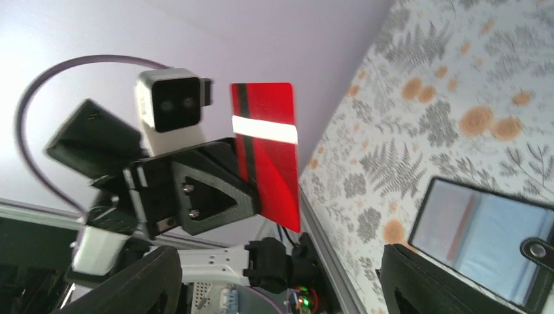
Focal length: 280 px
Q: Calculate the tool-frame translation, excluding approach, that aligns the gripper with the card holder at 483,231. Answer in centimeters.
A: To center the card holder at 483,231 on the tool axis, the gripper moves 22.3 cm right and 13.5 cm down.
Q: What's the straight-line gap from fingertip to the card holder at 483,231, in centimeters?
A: The card holder at 483,231 is 31.7 cm away.
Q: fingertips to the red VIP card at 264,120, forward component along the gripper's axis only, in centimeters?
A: Estimated 7.9 cm.
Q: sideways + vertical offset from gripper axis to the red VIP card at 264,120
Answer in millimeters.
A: Move the gripper 12 mm left and 24 mm up.
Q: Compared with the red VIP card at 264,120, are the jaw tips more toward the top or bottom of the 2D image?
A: The jaw tips are closer to the bottom edge than the red VIP card at 264,120.
